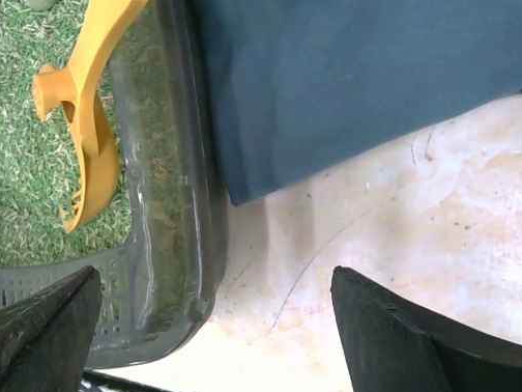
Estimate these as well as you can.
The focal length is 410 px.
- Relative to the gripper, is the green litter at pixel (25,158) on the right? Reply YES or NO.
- NO
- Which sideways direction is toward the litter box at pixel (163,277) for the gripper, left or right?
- Left
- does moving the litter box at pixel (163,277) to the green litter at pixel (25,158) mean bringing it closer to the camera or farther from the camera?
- Farther
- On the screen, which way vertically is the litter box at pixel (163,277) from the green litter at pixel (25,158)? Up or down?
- Down
